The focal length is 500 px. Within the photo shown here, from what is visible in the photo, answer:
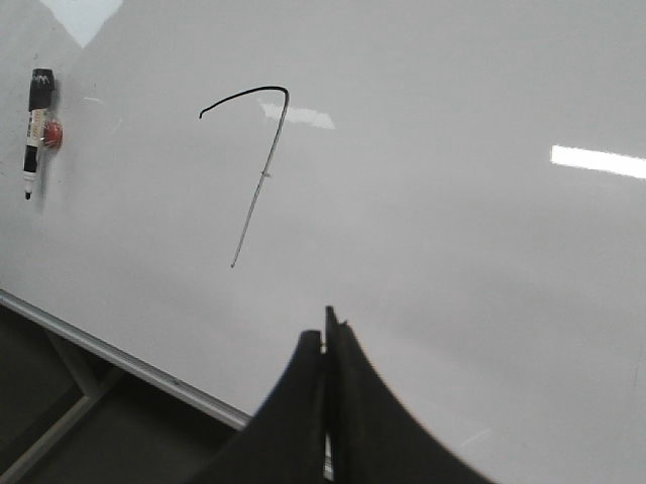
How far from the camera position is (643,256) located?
11.92 inches

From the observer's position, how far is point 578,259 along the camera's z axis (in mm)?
317

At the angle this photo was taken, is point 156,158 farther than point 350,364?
Yes

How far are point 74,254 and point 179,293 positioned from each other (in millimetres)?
150

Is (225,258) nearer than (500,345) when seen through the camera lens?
No

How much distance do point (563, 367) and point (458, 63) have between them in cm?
21.6

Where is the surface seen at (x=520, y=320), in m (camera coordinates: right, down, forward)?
(0.133, 0.059, 0.332)

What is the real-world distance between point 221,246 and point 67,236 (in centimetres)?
20.5

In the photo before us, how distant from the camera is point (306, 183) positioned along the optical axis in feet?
1.371

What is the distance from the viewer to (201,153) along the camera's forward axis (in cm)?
46.7

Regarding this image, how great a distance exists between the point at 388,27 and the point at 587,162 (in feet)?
0.568

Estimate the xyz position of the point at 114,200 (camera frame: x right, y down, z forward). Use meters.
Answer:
(-0.212, -0.031, 0.517)

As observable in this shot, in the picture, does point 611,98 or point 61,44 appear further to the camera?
point 61,44

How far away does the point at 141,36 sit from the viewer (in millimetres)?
482

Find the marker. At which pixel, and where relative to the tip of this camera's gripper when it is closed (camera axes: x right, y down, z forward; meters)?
[38,126], offset (-0.304, -0.143, 0.420)

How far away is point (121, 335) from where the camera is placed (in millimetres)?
519

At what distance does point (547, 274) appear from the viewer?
1.064 ft

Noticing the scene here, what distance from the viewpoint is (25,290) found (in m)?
0.587
